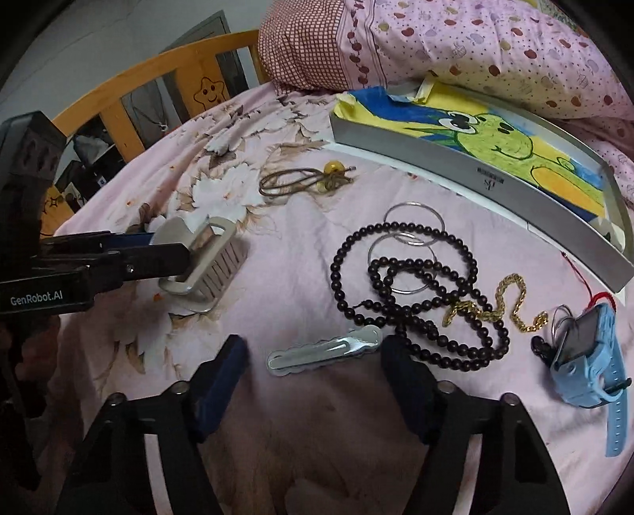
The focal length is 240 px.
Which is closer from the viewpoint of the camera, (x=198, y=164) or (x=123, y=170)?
(x=198, y=164)

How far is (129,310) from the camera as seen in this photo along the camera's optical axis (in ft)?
0.506

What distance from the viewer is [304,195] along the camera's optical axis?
191 millimetres

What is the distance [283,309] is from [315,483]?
0.092 metres

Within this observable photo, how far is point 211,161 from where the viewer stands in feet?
0.862

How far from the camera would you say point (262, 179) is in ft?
0.724

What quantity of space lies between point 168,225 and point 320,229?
0.346 ft

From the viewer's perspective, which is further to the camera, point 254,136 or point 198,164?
point 254,136

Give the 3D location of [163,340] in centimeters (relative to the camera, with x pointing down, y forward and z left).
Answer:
(4.1, 13.1, 9.6)

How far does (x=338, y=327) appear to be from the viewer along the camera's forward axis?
0.122 metres

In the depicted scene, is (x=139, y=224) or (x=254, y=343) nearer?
(x=254, y=343)

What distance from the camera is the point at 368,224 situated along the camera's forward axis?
16.2 centimetres

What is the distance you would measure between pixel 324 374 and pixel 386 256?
79 mm

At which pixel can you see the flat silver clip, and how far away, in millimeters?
[323, 351], 113 millimeters

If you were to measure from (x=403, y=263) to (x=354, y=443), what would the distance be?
102mm

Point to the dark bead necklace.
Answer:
(427, 305)

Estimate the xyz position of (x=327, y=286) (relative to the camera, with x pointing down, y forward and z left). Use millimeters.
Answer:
(6, 137, -8)

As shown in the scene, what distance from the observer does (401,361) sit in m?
0.091

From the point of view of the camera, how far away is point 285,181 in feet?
0.704
